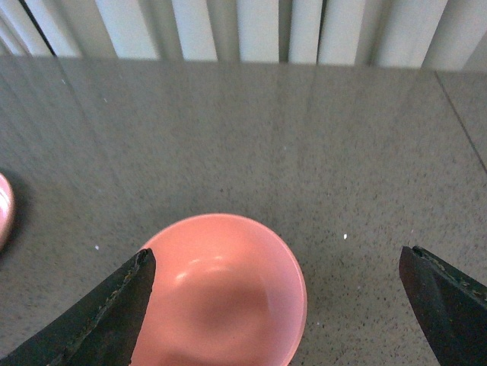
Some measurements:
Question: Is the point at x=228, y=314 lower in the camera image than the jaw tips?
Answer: Yes.

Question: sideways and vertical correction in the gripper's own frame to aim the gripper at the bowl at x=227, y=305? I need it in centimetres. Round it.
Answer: Left by 2 cm / down by 15 cm.

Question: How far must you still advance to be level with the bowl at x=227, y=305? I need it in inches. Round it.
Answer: 4 in.

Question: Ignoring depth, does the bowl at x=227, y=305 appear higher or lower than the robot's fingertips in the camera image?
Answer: Lower.

